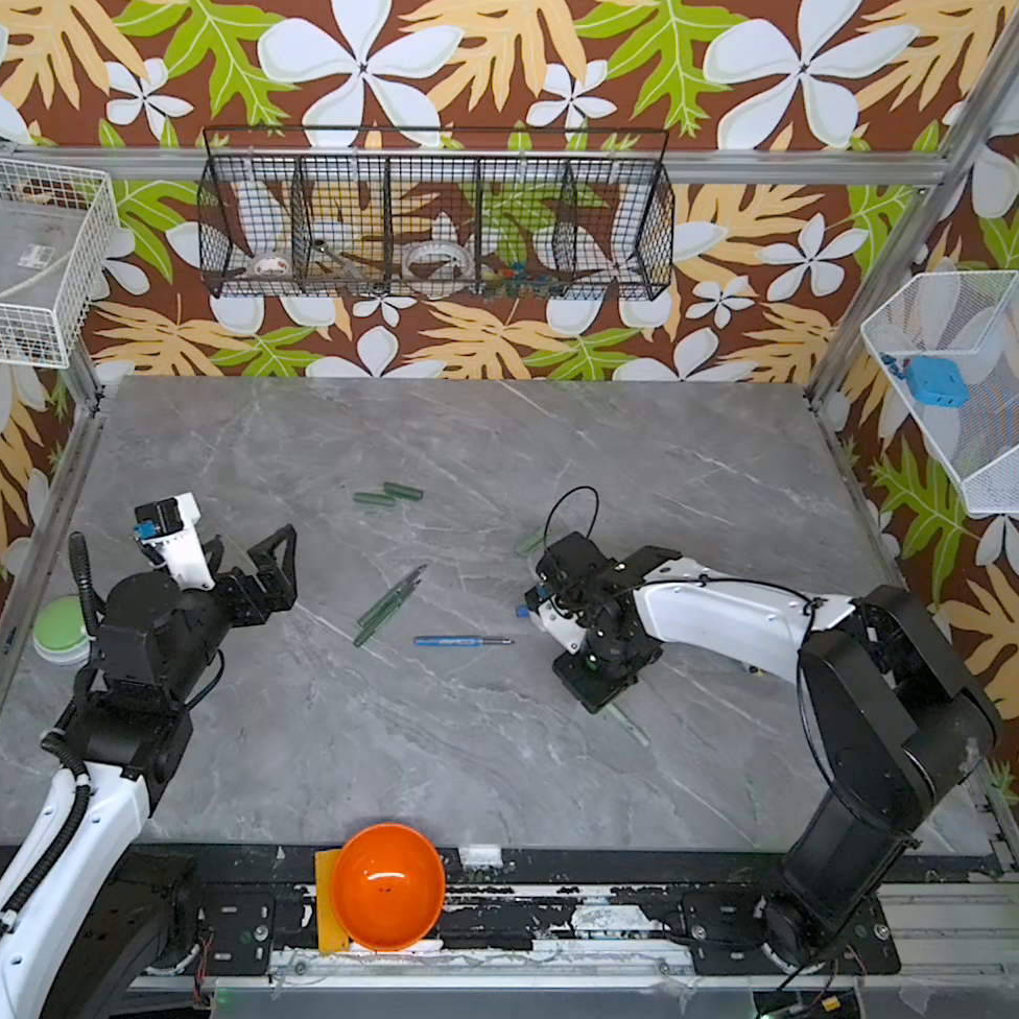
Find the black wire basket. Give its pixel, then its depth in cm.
(303, 218), 98.7 cm
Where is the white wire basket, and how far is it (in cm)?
(3, 260), 87.1 cm
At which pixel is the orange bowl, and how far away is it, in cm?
(389, 886), 78.1 cm
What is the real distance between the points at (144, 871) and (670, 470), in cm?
84.9
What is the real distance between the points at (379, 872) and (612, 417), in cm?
73.6
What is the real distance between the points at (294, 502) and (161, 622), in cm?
51.2
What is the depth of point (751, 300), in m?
1.139
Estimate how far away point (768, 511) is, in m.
1.089
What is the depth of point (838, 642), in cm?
49.2
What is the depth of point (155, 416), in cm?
120.0
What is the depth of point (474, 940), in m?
0.759
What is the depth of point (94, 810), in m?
0.528
